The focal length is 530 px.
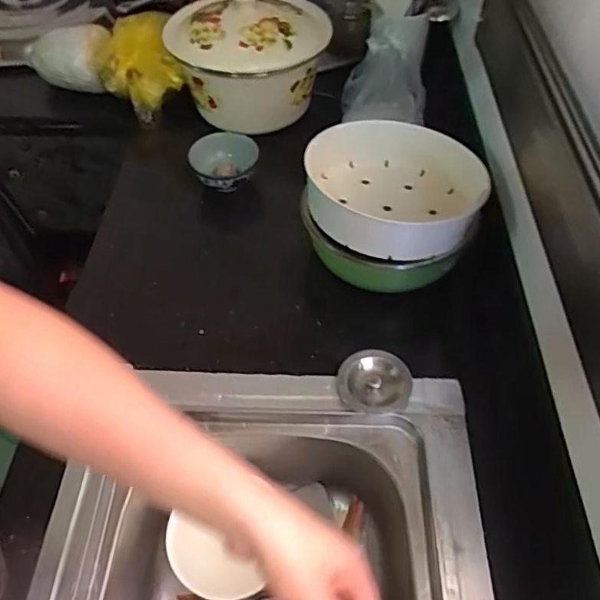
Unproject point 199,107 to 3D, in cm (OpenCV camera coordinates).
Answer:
(-17.0, -32.5, 91.2)

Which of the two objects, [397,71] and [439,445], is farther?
[397,71]

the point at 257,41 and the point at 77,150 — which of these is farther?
the point at 77,150

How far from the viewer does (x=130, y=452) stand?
0.333 m

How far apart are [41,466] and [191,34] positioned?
0.663 m

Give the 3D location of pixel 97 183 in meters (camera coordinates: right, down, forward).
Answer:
(-0.424, -0.244, 1.128)

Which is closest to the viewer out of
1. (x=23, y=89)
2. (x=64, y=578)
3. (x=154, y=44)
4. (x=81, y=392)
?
(x=81, y=392)

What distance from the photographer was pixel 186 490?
33.6 cm

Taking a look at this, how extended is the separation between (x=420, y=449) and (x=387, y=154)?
40.6 centimetres

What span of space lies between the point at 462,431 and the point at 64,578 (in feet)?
1.430

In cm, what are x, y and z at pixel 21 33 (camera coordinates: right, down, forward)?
(-56.3, -54.0, 109.9)

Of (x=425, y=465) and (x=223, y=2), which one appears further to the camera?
(x=223, y=2)

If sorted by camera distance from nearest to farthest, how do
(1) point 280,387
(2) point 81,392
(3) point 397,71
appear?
(2) point 81,392, (1) point 280,387, (3) point 397,71

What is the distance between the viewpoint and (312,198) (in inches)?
25.08

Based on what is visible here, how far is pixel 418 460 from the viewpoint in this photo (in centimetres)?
59.0

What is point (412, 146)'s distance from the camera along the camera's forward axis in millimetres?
744

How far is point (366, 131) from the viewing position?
749mm

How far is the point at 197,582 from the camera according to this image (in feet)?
1.983

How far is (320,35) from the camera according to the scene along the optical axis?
0.863 m

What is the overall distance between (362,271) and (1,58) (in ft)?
2.821

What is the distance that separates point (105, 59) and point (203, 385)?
1.992ft

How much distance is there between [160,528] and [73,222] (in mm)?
801

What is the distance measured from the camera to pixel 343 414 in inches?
24.68
